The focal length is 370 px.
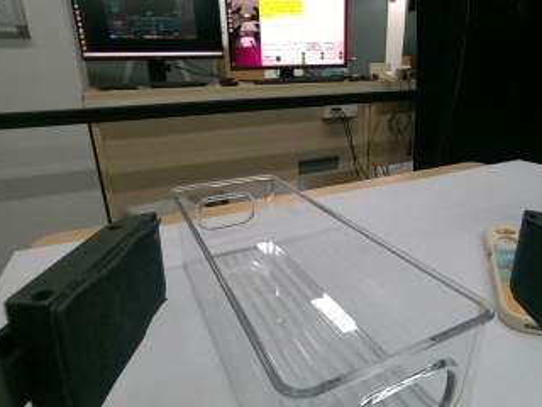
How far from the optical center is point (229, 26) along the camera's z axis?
1775 mm

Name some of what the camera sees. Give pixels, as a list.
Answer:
- clear plastic bin (310, 297)

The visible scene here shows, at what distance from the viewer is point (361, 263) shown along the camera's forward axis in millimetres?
231

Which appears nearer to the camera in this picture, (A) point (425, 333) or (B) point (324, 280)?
(A) point (425, 333)

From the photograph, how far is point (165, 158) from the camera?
1469 millimetres

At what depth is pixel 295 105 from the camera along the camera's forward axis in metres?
1.254

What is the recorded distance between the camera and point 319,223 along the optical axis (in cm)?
27.4

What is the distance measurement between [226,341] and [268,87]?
145.9 cm

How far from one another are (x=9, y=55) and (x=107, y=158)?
414mm

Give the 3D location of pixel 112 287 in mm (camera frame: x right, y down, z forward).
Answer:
(-29, 16, 70)

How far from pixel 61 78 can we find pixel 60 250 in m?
1.044

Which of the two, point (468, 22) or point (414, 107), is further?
point (414, 107)

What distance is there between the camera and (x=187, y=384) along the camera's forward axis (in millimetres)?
221

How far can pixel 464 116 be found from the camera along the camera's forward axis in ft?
5.160

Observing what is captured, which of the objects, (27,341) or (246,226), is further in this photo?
(246,226)

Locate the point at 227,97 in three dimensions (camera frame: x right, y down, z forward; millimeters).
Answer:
(-170, -424, 1482)

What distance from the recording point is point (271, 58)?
1.874 metres

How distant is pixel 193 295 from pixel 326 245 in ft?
0.386
